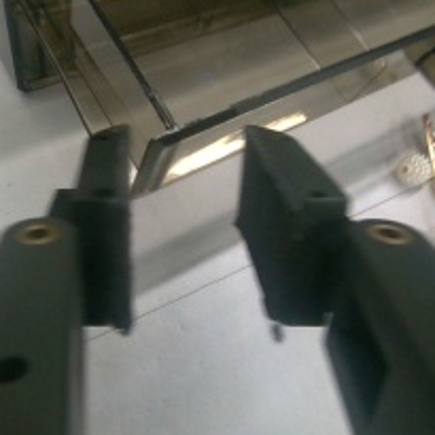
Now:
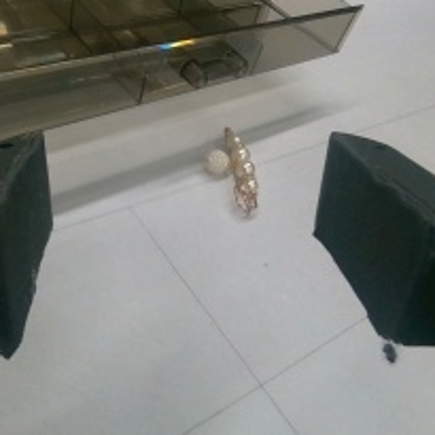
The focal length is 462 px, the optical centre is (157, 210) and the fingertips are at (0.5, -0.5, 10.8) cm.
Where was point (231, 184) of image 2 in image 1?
[429, 202]
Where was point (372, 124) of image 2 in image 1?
out of view
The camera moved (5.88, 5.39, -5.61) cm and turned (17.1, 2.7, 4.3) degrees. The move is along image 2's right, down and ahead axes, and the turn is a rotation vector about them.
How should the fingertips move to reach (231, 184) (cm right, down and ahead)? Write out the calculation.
Match in image 1: (429, 202)
Lens distortion: small
Without the rotation = (429, 202) rotated by (-17.1, -2.7, -4.3) degrees = (413, 321)
Shift in x = 413 - 231 = 182 px
Pixels from centre = 413 - 157 = 256 px
Depth = (focal length * move right - pixels from centre * move ahead) / shift = (462 * 5.88 - 256 * (-5.61)) / 182 = (2716.56 - (-1436.16)) / 182 = 4152.72 / 182 = 22.8 cm
Right of the camera = (x - centre x) * depth / focal length = (231 - 157) * 22.8 / 462 = 3.7 cm
Down from the camera = (y - centre y) * depth / focal length = (184 - 210) * 22.8 / 462 = -1.3 cm
From the fingertips = (right, down, depth) - fingertips = (3.7, -1.3, 22.8) - (0.5, -0.5, 10.8) = (3.2, -0.8, 12.0) cm
Between the fingers? no
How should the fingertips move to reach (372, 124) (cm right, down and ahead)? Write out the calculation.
Match in image 1: out of view, so can't triangulate
Estimated depth ≈ 29.0 cm
Right of the camera = (x - centre x) * depth / focal length = (372 - 157) * 29.0 / 462 = 13.5 cm
Down from the camera = (y - centre y) * depth / focal length = (124 - 210) * 29.0 / 462 = -5.4 cm
From the fingertips = (right, down, depth) - fingertips = (13.5, -5.4, 29.0) - (0.5, -0.5, 10.8) = (13.0, -4.9, 18.2) cm
Between the fingers? no
